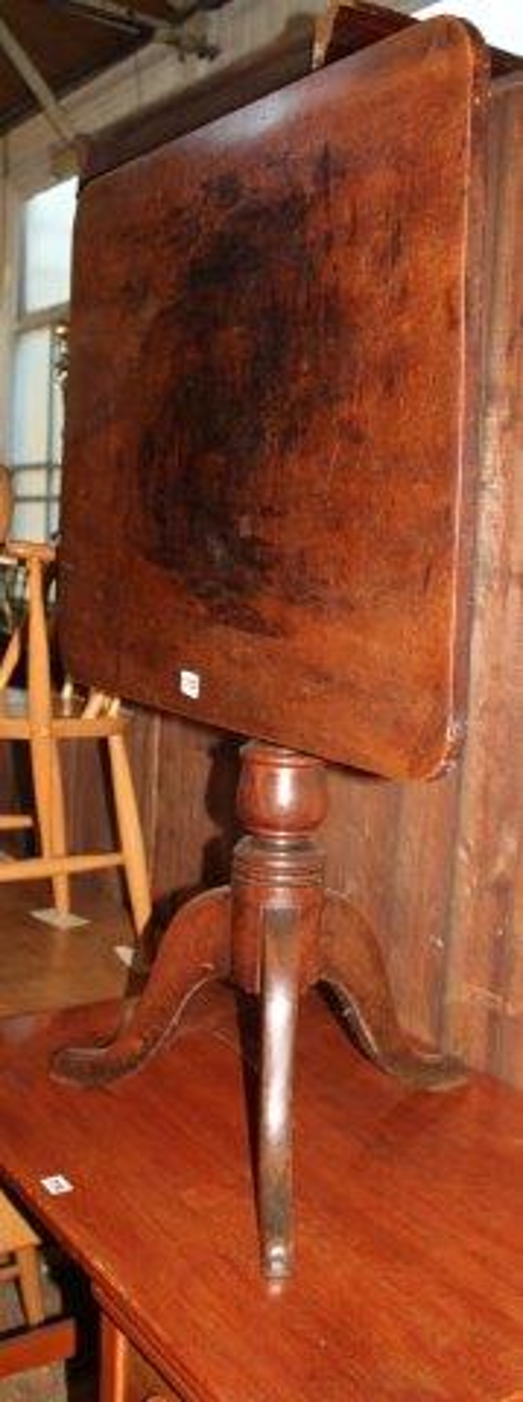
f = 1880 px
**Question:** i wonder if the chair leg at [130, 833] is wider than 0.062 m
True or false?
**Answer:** False.

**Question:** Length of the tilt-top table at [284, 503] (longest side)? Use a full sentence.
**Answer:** The real-world length of the tilt-top table at [284, 503] comes to approximately 1.06 m.

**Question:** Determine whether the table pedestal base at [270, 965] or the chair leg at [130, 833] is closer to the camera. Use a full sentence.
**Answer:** Of the table pedestal base at [270, 965] and the chair leg at [130, 833], the shallower in depth is the table pedestal base.

